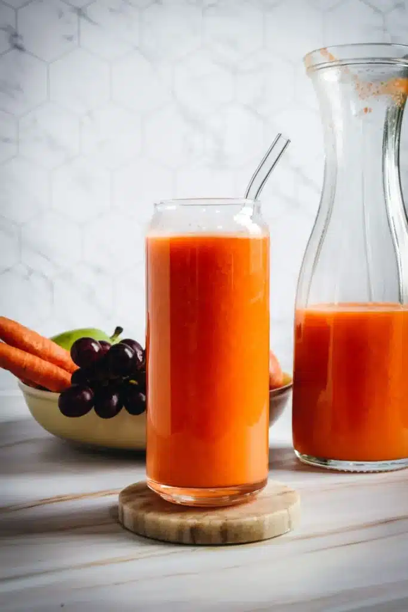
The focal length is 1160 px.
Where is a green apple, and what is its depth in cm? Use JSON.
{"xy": [85, 333], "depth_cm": 88.8}
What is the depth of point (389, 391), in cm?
71.8
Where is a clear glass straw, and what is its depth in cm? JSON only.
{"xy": [266, 167], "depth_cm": 69.1}
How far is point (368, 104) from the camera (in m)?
0.72
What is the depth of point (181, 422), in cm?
62.2
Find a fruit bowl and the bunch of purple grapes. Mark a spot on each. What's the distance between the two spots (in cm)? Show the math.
Fruit bowl: at (117, 425), depth: about 73.2 cm
Bunch of purple grapes: at (106, 379), depth: about 73.7 cm
Offset across the image: about 3.0 cm
Depth offset = 73.7 - 73.2 = 0.5 cm
Distance = sqrt(offset across the image^2 + depth offset^2) = sqrt(3.0^2 + 0.5^2) = 3.0 cm
